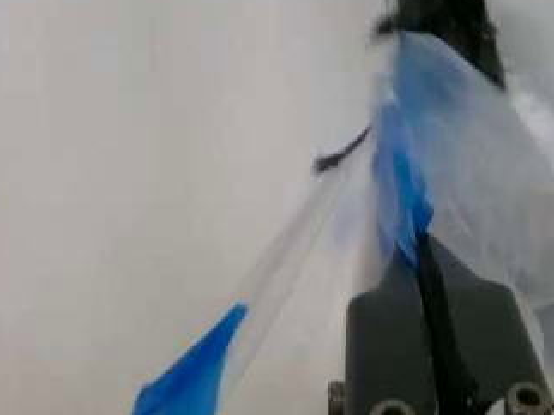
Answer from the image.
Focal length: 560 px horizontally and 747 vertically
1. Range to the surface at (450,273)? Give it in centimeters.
roughly 12.4 cm
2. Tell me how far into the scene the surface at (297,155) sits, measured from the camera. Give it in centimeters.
roughly 50.8 cm
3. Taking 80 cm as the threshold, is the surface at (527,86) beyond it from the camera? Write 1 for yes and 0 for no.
0
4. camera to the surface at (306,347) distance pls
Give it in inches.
roughly 21.3 in
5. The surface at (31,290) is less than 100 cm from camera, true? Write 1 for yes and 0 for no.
1
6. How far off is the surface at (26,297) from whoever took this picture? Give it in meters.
roughly 0.720 m
